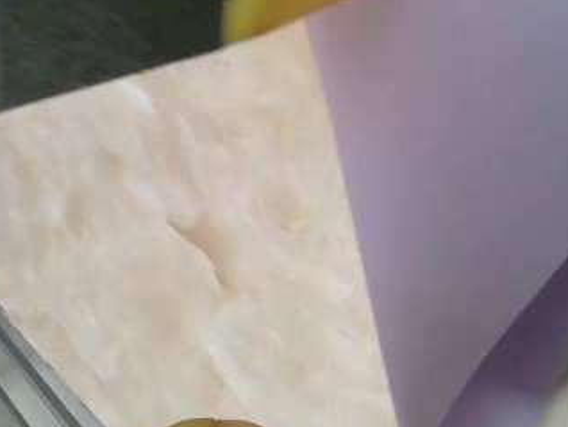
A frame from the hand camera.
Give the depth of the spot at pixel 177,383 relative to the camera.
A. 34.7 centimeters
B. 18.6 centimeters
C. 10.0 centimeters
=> B.
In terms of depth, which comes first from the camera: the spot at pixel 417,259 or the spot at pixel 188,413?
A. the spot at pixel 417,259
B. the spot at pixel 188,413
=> A.
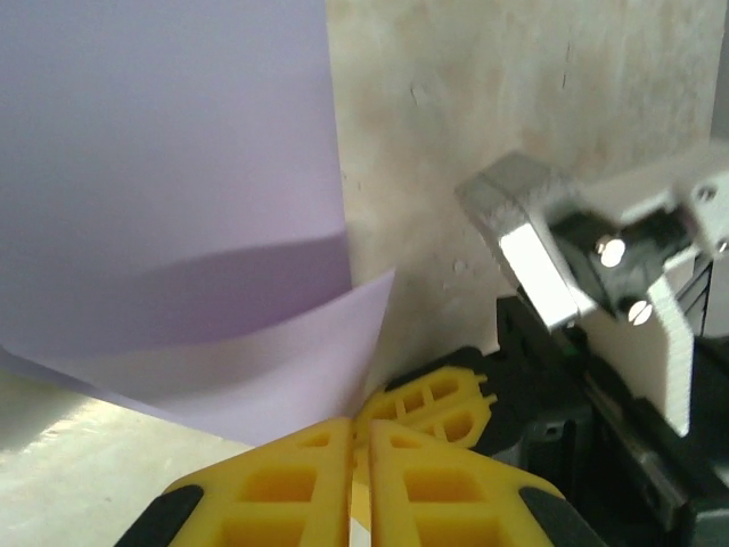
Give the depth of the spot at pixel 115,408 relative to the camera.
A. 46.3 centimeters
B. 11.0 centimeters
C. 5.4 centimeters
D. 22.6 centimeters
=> B.
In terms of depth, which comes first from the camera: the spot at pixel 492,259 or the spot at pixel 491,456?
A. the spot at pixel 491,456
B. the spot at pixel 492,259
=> A.
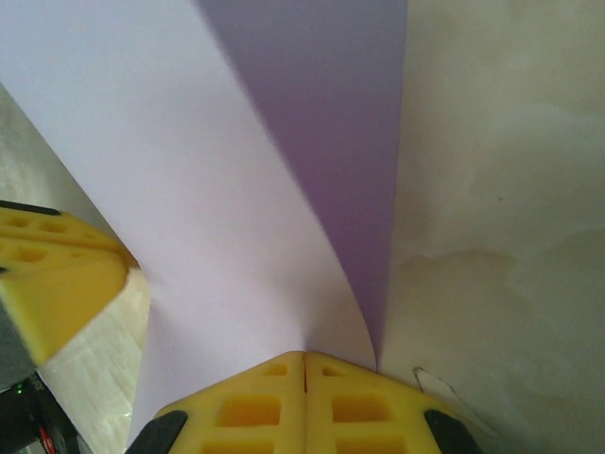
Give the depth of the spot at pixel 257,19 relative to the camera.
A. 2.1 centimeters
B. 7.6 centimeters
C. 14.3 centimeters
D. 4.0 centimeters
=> B.
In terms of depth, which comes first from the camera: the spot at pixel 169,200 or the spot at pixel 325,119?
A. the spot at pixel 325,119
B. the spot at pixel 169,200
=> A.
